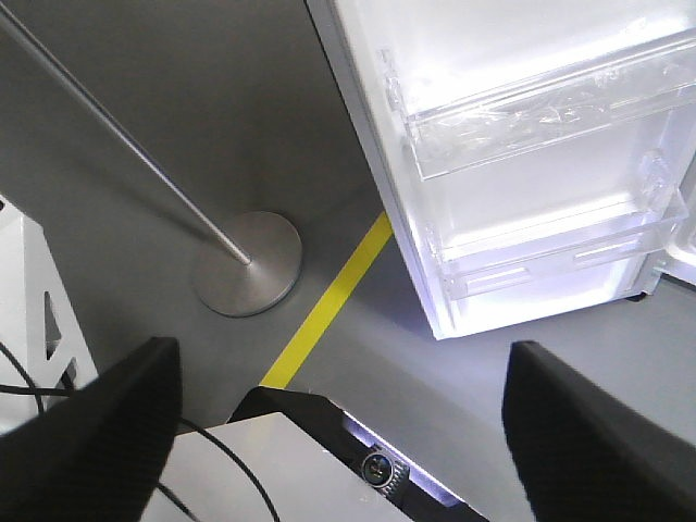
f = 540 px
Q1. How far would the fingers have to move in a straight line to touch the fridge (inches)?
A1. 13.6 in

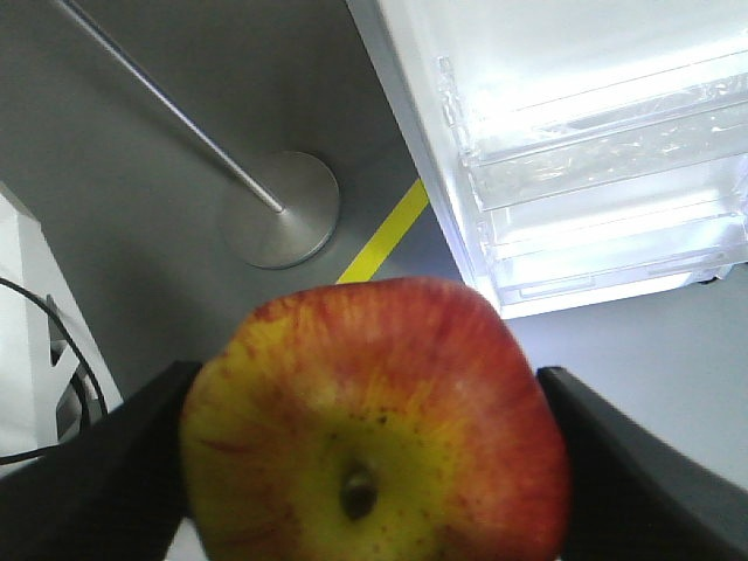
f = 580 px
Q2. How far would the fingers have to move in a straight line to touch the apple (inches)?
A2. 1.2 in

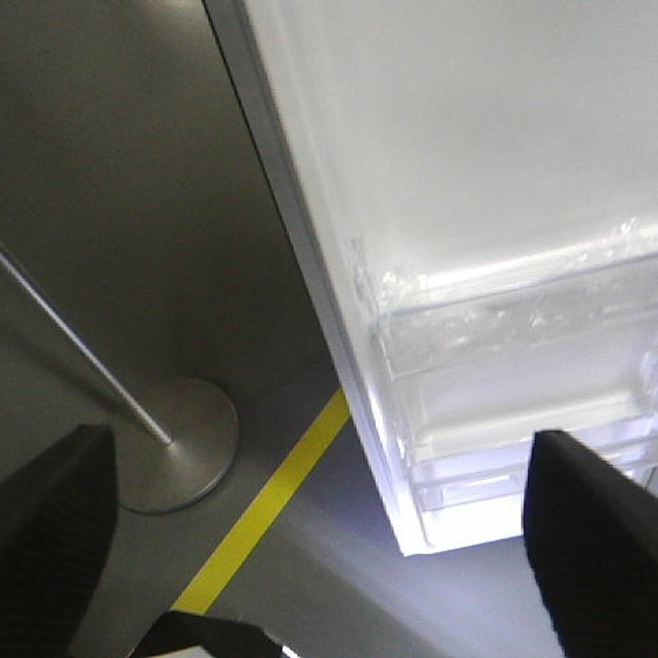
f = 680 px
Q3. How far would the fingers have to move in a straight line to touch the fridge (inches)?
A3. 15.6 in

